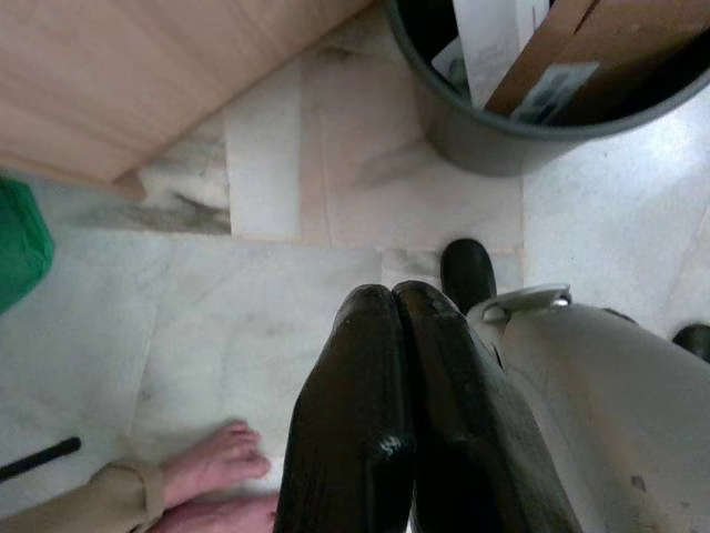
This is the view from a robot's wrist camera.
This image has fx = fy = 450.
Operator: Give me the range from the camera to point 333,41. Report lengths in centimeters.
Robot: 67.1 centimeters
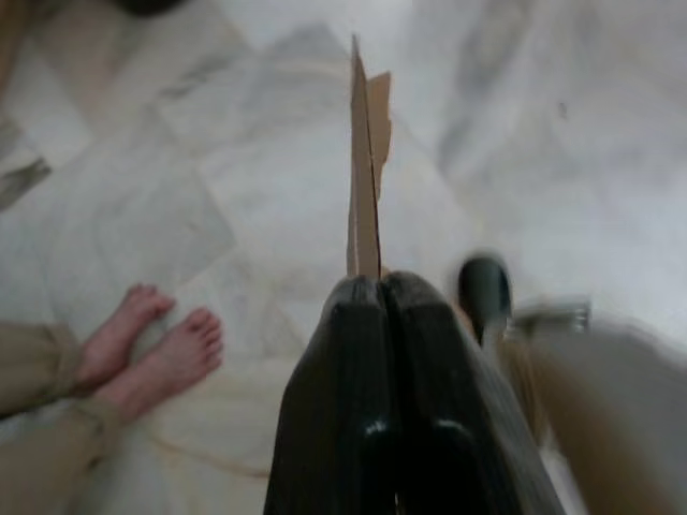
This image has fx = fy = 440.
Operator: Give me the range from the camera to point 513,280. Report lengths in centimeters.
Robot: 61.7 centimeters
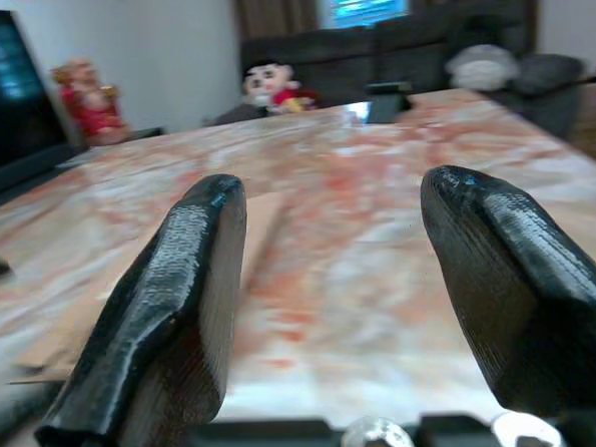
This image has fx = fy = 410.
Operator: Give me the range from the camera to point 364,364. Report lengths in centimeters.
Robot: 22.8 centimeters
